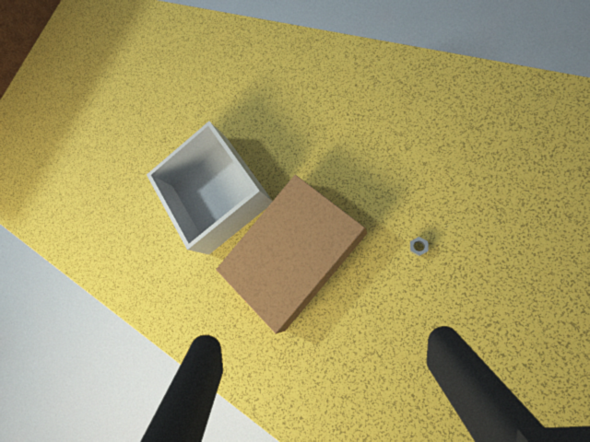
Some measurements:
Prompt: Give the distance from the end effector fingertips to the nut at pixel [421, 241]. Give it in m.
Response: 0.280 m.

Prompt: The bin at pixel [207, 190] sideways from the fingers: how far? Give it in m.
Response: Left by 0.141 m.

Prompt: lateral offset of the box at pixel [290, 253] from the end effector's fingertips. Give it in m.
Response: Left by 0.013 m.

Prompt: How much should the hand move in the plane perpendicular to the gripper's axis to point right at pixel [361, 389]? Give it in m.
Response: Right by 0.068 m; down by 0.191 m.

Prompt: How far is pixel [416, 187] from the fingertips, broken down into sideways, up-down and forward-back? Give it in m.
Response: Right by 0.145 m; up by 0.031 m; forward by 0.280 m.

